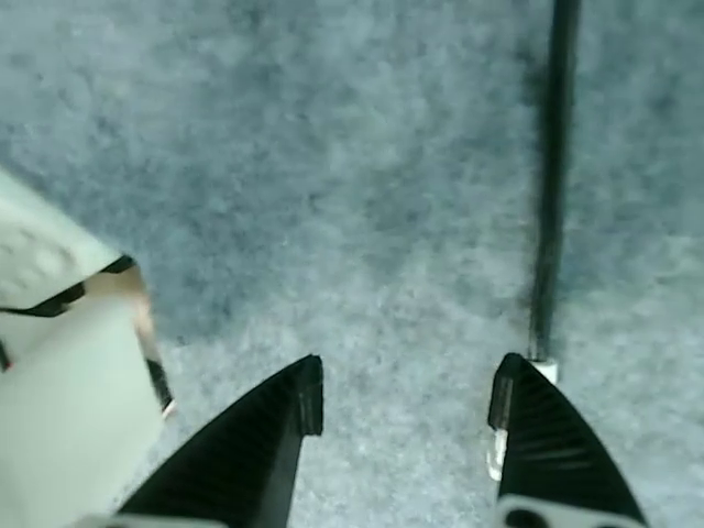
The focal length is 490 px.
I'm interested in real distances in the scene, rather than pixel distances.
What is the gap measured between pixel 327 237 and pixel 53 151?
0.074 meters

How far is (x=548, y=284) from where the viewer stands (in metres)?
0.134

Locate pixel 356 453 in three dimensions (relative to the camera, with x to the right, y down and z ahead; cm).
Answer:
(-0.3, 6.4, 16.8)

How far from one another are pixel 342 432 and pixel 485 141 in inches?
4.05

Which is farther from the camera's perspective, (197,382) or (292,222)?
(197,382)

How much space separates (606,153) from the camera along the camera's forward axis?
0.118 m

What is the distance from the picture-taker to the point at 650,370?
14.4 cm

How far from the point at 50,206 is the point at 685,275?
0.171 meters

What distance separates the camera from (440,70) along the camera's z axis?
0.113 meters

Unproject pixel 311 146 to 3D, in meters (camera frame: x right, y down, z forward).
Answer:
(-0.013, -0.029, 0.123)

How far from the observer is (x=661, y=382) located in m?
0.145

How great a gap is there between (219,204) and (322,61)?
0.149 ft

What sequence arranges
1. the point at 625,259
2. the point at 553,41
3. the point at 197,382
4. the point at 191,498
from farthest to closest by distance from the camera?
the point at 197,382
the point at 625,259
the point at 553,41
the point at 191,498

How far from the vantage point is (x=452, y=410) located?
156 mm

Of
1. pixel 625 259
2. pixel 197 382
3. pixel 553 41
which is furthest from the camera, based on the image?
pixel 197 382

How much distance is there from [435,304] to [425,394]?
0.107ft

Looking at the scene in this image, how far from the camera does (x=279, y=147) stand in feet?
0.407

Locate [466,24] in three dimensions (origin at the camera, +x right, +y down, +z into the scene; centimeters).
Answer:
(2.2, -5.3, 10.9)

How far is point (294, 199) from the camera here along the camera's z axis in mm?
130

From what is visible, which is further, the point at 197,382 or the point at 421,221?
the point at 197,382

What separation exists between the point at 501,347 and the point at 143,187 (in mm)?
108

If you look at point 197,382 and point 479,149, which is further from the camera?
point 197,382

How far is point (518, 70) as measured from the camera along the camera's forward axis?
0.368 ft
